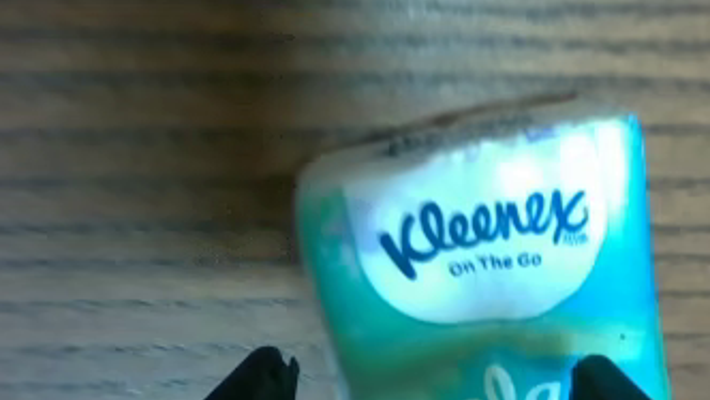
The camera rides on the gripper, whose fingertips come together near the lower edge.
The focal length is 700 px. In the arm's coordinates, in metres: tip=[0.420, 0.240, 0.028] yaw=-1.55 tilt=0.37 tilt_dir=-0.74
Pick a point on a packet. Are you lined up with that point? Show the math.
Packet: at (473, 219)
Where the gripper would land: (424, 337)
Gap right in the picture ≈ 0.008 m
Gap up in the picture ≈ 0.018 m
Picture right, in the arm's axes = (cos(yaw), sin(yaw)) = (cos(-1.55), sin(-1.55)) = (0.021, -1.000)
Picture up, in the arm's axes = (-sin(yaw), cos(yaw)) = (1.000, 0.021)
Move = gap right * picture right + gap up * picture up = 0.008 * (0.021, -1.000) + 0.018 * (1.000, 0.021) = (0.018, -0.008) m
New position = tip + move = (0.420, 0.240) + (0.018, -0.008) = (0.438, 0.232) m
Distance to move = sqrt(0.018^2 + (-0.008)^2) = 0.01970 m
Lined up (within 0.02 m)? 0.01970 < 0.02, so yes
